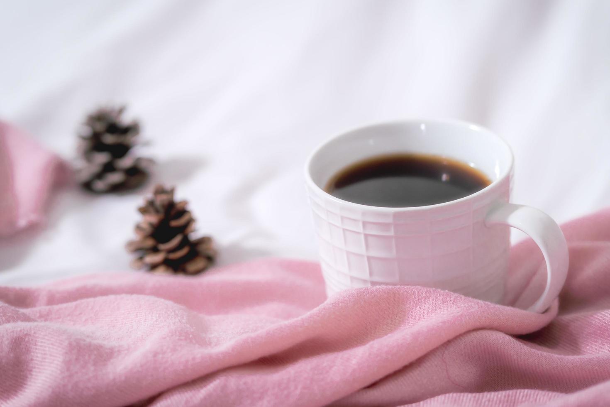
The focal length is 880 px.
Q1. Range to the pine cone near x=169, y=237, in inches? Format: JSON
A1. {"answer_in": 19.7}

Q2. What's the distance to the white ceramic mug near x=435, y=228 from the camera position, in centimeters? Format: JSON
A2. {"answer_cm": 35.8}

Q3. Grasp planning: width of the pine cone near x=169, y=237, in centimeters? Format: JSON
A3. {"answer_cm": 4.2}

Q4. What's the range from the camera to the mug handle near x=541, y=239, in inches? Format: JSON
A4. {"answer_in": 13.9}

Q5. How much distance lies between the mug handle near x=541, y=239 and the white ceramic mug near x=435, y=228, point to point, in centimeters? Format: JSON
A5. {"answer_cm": 4.2}

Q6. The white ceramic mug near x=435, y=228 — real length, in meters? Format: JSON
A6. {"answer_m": 0.111}

